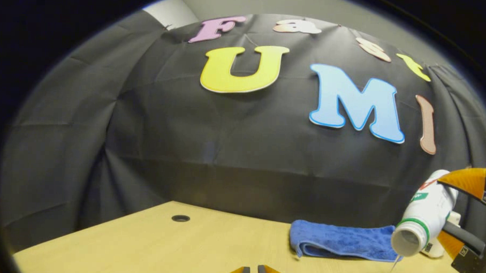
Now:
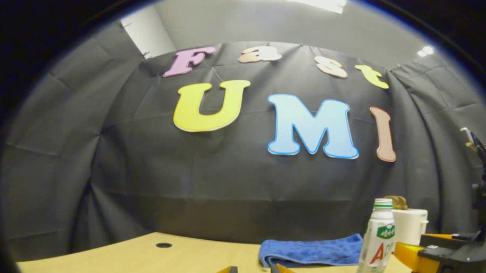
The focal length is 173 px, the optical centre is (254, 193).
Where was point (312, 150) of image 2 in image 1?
[358, 126]
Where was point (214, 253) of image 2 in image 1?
[239, 231]
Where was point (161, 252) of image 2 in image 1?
[178, 228]
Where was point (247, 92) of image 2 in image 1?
[285, 59]
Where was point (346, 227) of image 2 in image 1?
[381, 215]
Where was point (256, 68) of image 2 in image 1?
[294, 38]
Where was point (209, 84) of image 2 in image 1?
[241, 48]
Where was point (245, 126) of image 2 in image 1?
[284, 91]
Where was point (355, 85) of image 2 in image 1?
[400, 71]
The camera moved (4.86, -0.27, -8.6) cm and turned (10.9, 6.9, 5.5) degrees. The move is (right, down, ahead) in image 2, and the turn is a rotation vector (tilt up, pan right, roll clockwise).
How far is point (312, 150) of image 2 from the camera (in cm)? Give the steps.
Same point in image 1: (358, 126)
Lens distortion: too large to triangulate
Estimated depth ≈ 71.9 cm
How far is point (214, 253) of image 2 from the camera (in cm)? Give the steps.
Same point in image 1: (239, 231)
Lens distortion: too large to triangulate
Estimated depth ≈ 56.9 cm
